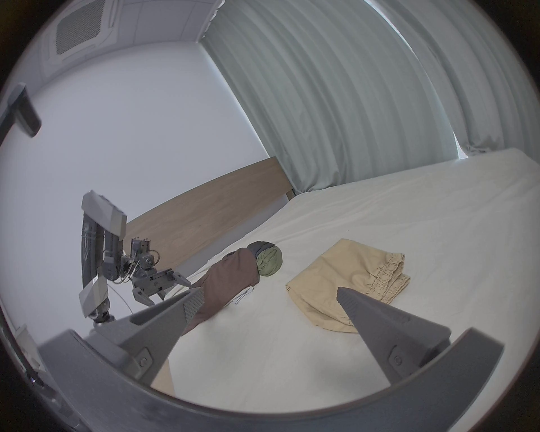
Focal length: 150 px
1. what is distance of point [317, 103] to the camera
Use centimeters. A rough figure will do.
92 centimetres.
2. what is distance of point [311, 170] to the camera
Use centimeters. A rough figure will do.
129 centimetres.
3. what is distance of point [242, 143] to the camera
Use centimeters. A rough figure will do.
133 centimetres.
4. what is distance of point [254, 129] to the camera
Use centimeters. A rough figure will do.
141 centimetres.
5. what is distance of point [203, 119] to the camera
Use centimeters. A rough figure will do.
110 centimetres.
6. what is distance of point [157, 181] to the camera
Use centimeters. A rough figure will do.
84 centimetres.
